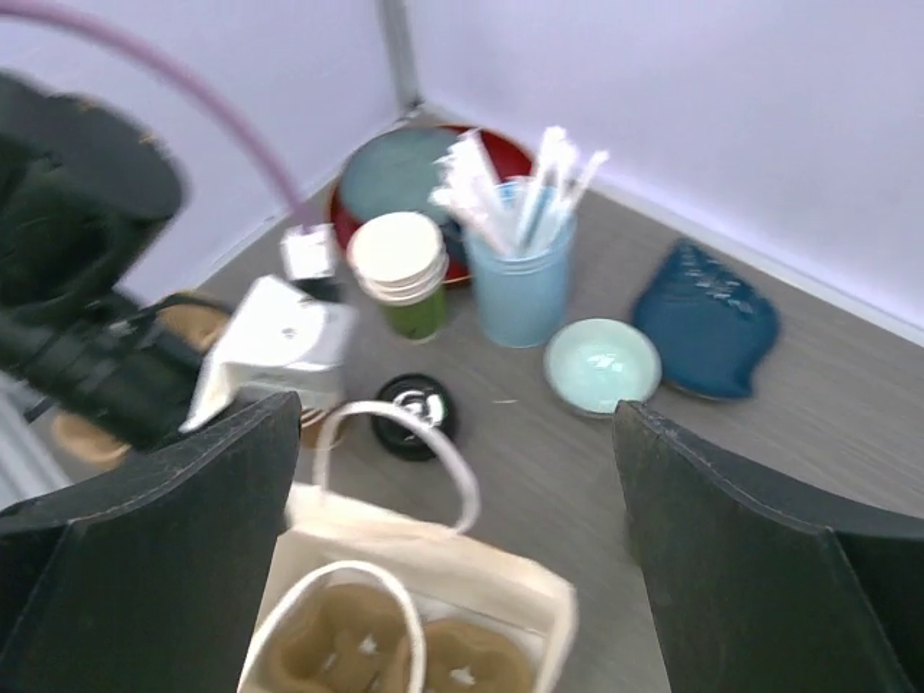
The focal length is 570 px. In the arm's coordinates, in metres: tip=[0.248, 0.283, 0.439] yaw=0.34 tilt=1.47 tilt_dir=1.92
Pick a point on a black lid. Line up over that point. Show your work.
Black lid: pixel (415, 393)
Going straight down, the gripper lands at: (509, 632)
Gap right in the image ~ -0.087 m
Gap up in the image ~ 0.219 m
Image right, in the arm's axes = (cos(yaw), sin(yaw)) = (cos(0.34), sin(0.34)) = (0.943, 0.333)
Image up, in the arm's axes = (-sin(yaw), cos(yaw)) = (-0.333, 0.943)
Move = gap right * image right + gap up * image up = -0.087 * (0.943, 0.333) + 0.219 * (-0.333, 0.943) = (-0.155, 0.178) m
New position = tip + move = (0.248, 0.283) + (-0.155, 0.178) = (0.093, 0.461) m
Length of the move = sqrt((-0.155)**2 + 0.178**2) = 0.236 m
Lined up to begin with (within 0.02 m)? 0.236 >= 0.02, so no
